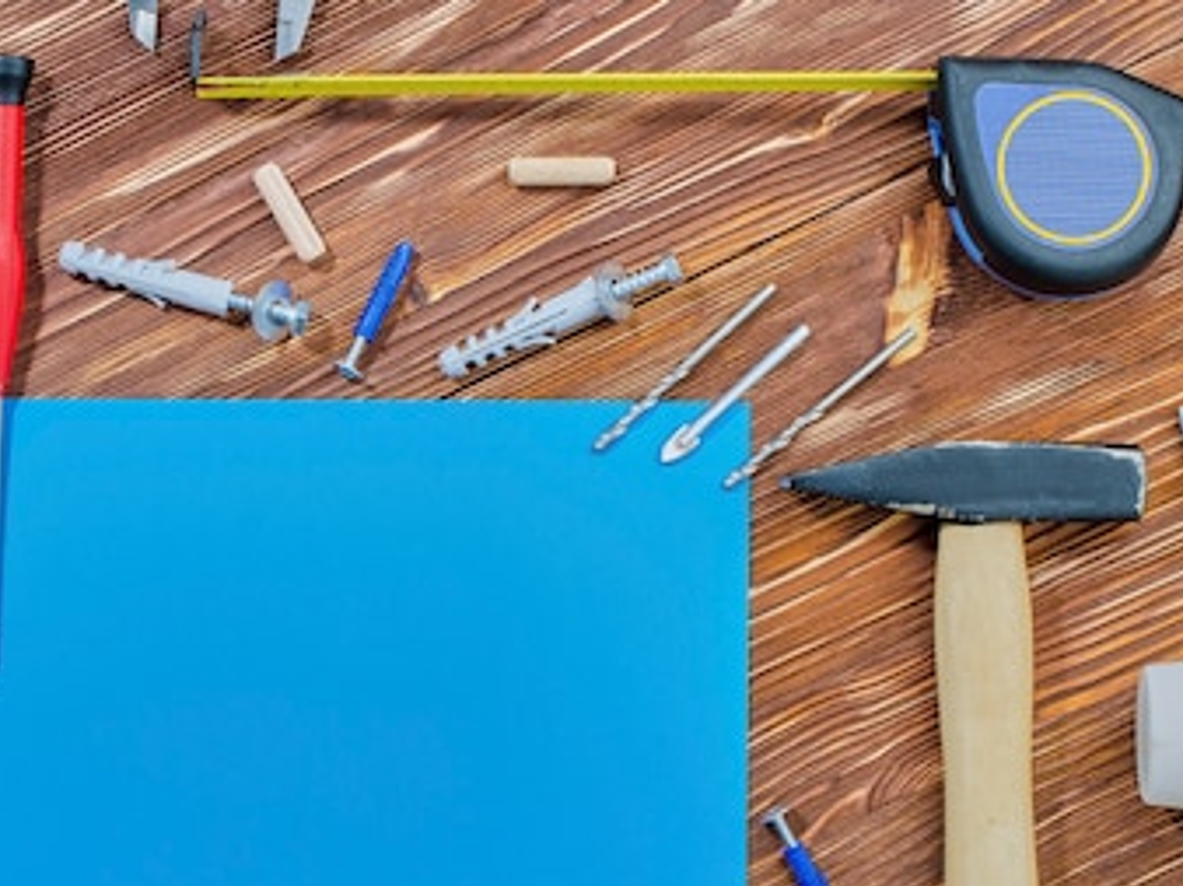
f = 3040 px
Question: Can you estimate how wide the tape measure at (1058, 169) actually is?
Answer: 6.9 centimetres

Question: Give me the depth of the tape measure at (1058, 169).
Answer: 89.2 centimetres

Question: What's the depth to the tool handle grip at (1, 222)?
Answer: 89.6 centimetres

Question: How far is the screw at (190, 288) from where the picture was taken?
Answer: 90.9 centimetres

